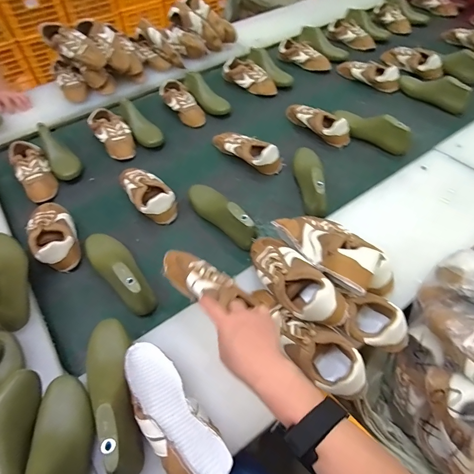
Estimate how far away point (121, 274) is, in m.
0.665
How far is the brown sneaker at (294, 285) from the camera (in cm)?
59.8
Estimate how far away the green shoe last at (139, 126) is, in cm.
105.8
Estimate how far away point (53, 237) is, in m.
0.751
